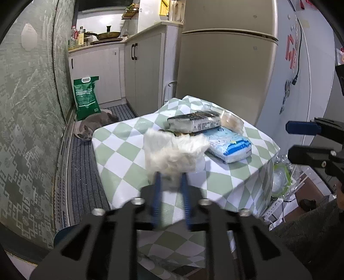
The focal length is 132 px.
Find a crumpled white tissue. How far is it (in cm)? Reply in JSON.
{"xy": [172, 152], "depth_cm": 11.7}
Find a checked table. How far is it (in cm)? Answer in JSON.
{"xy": [120, 155], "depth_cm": 15.8}
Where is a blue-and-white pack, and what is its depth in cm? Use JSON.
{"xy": [228, 144], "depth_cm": 15.3}
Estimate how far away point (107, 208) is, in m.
0.503
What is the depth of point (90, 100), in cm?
106.9
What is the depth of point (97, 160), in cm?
14.3
